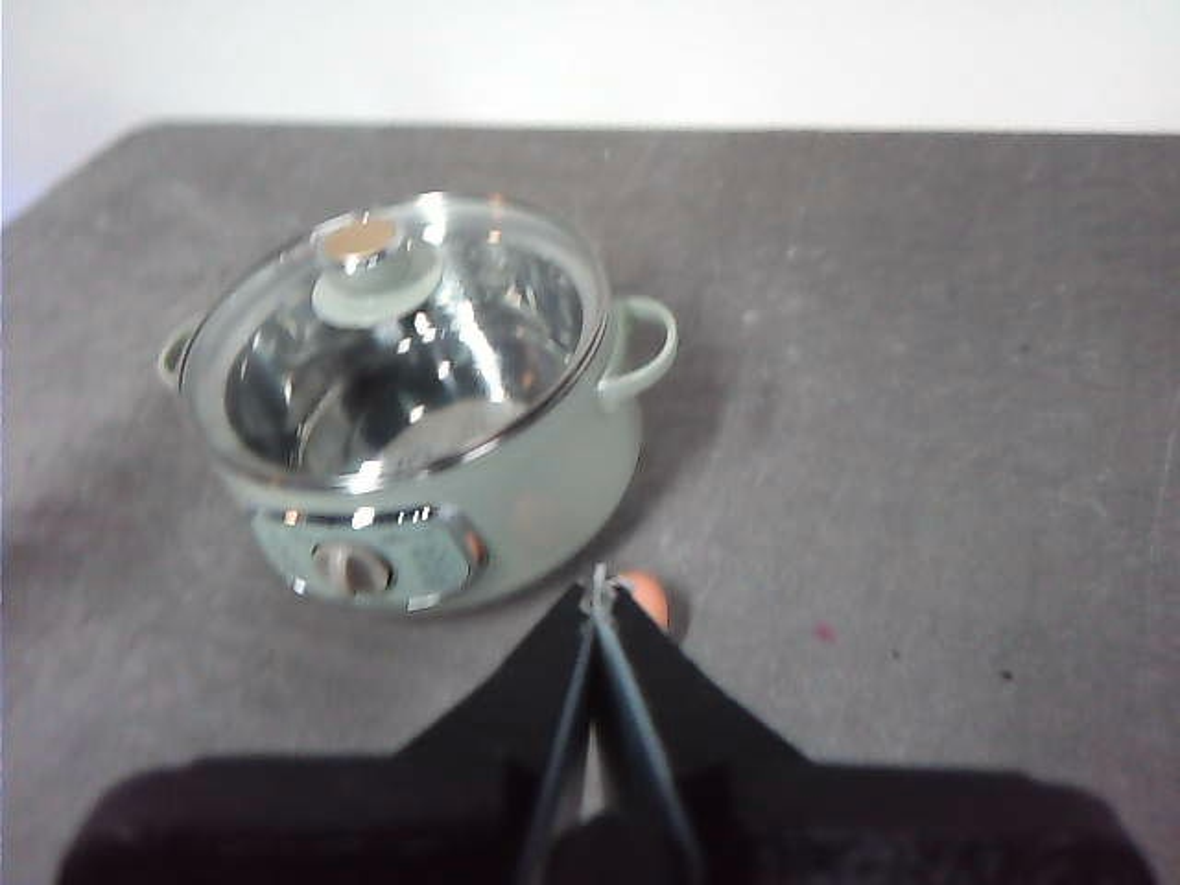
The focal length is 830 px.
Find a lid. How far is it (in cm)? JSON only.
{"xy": [408, 332], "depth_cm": 53.5}
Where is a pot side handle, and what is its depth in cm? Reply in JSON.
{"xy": [620, 386], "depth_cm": 42.7}
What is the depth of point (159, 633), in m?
0.513
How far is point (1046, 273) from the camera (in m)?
0.593
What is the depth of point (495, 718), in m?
0.086
